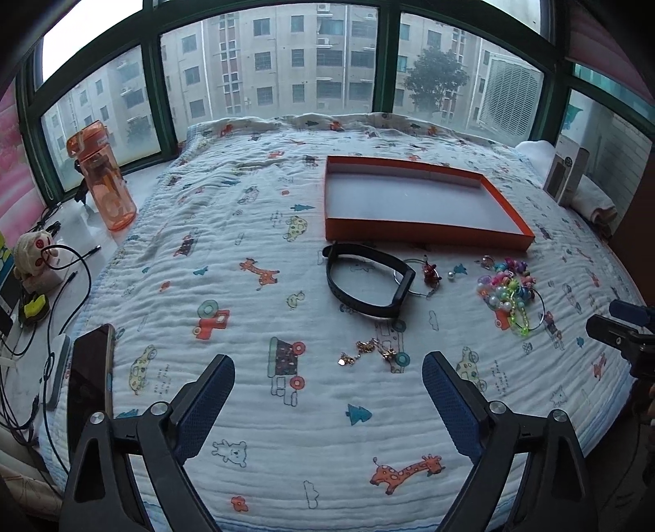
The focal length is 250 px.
(1) Compared with the surface at <445, 349>, is the quilt at <254, 229> farther from the camera? Write 1 for yes and 0 for no.
Solution: 1
